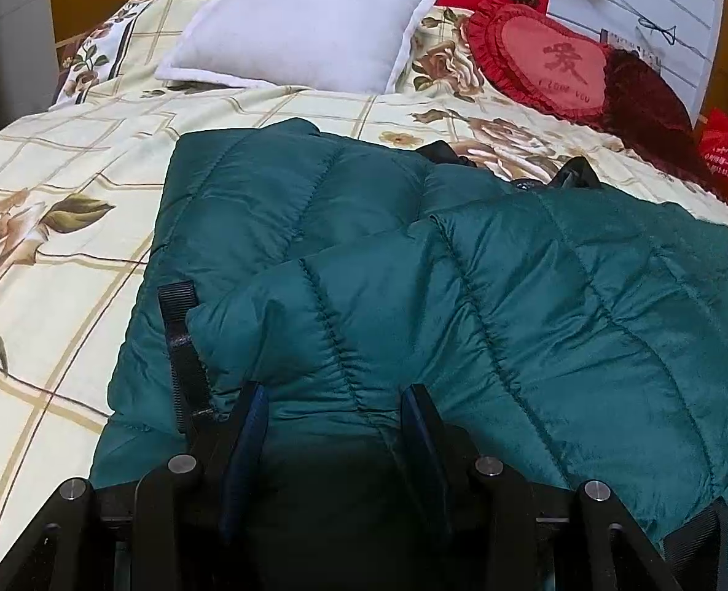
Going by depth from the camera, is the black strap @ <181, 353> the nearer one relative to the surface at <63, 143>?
Yep.
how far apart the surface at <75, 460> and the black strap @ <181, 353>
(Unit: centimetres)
Roughly 7.9 centimetres.
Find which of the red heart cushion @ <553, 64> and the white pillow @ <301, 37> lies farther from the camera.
The red heart cushion.
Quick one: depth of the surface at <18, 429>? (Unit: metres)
Roughly 0.110 metres.
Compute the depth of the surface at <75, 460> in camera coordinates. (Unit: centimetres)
Roughly 11.0 centimetres.
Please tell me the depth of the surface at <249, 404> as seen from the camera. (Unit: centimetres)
Roughly 9.5 centimetres.
